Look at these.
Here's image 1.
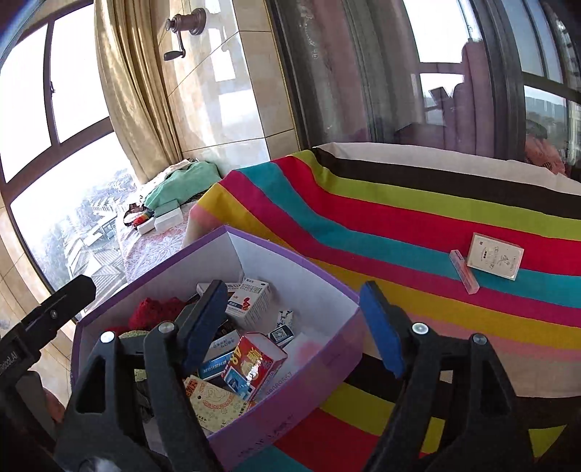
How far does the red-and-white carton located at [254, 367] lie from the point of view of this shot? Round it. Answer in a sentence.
The depth is 15 cm.
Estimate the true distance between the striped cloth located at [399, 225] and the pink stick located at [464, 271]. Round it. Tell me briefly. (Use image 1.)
Close to 16 cm.
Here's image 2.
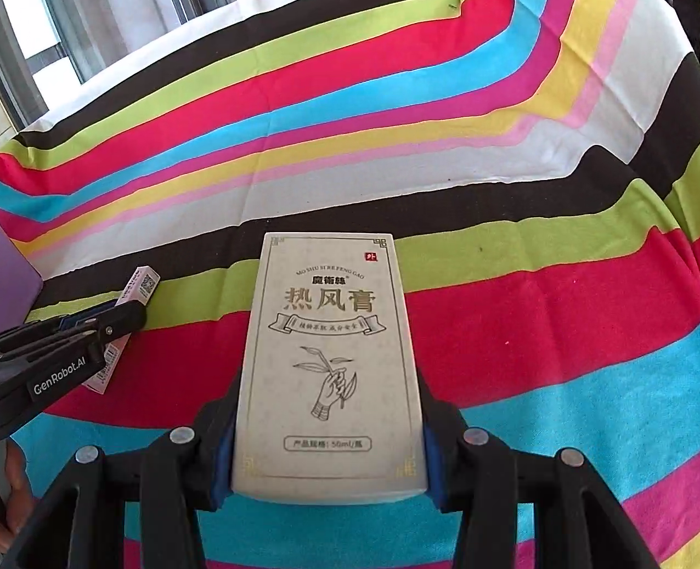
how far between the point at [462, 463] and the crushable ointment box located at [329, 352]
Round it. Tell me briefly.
Around 5 cm, point to point.
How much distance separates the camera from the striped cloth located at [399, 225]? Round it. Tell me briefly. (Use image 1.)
Estimated at 39 cm.
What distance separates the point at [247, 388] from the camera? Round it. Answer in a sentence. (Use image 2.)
It's 9 cm away.
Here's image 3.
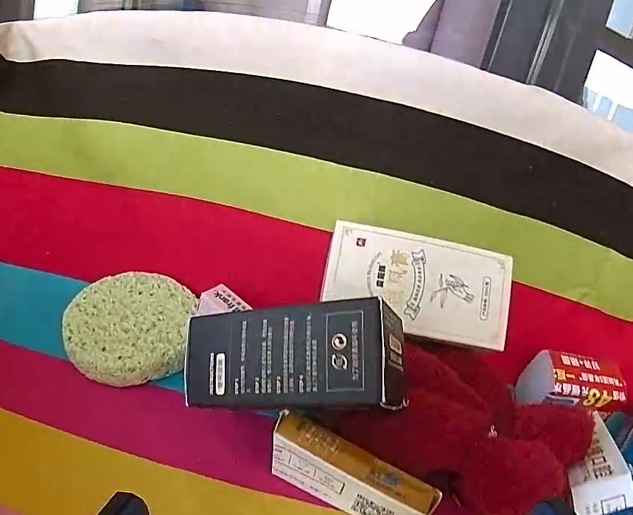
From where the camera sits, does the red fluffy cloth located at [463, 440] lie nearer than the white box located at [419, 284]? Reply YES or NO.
YES.
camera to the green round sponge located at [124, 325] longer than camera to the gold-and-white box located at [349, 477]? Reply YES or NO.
YES.
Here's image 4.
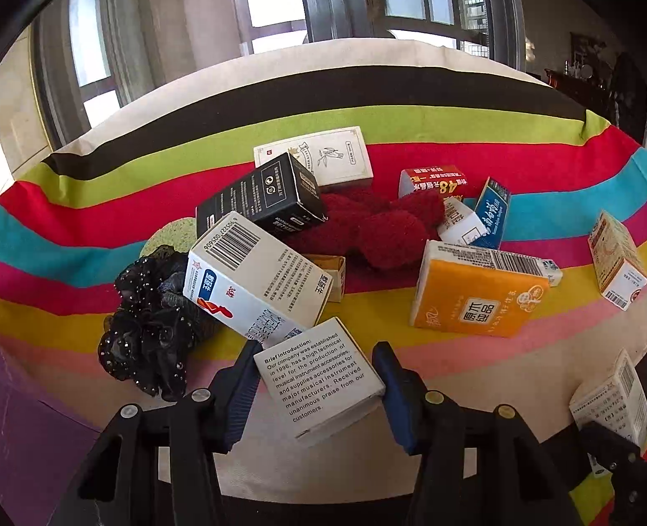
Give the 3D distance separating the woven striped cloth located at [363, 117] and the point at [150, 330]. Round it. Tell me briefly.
Straight line: 25 cm.
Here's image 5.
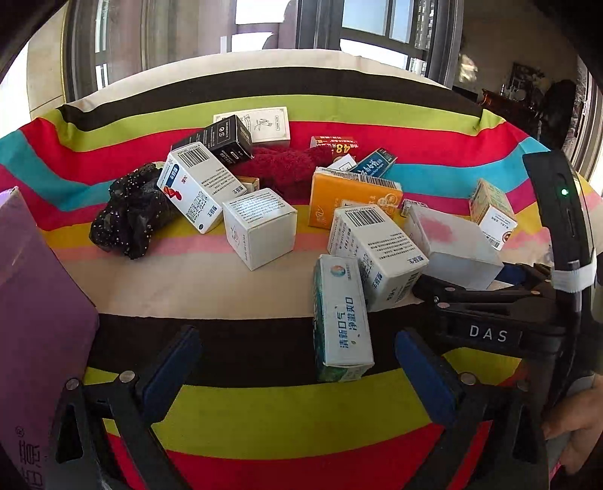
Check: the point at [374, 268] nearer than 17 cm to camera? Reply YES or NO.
YES.
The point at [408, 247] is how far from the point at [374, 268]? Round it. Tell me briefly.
About 3 cm.
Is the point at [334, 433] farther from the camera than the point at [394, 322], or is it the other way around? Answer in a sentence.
I think the point at [394, 322].
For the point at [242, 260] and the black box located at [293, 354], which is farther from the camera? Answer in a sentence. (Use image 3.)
My answer is the point at [242, 260].
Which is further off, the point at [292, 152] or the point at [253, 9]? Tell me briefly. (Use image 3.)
The point at [253, 9].
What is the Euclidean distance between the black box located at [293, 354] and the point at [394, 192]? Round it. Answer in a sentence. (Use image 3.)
My estimate is 13 cm.
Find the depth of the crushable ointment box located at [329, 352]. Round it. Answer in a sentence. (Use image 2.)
Its depth is about 10 cm.
